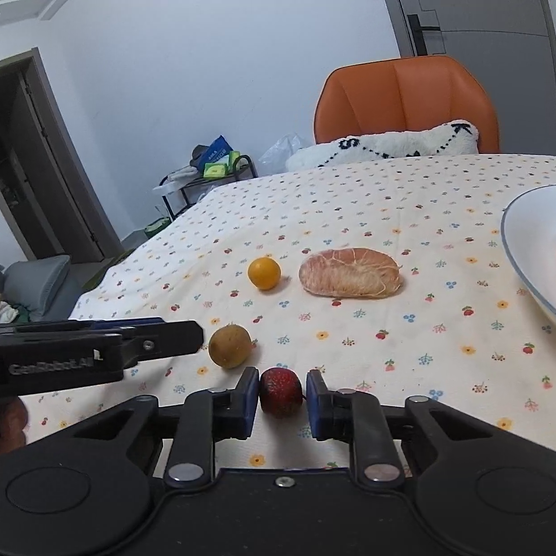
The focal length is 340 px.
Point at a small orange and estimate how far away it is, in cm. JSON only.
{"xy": [264, 272], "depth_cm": 25.2}
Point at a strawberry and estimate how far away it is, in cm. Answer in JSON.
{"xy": [280, 389], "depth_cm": 12.9}
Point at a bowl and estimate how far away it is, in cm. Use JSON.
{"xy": [520, 265], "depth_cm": 14.9}
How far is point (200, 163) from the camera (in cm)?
189.9
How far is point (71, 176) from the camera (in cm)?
223.0
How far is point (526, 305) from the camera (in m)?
0.168
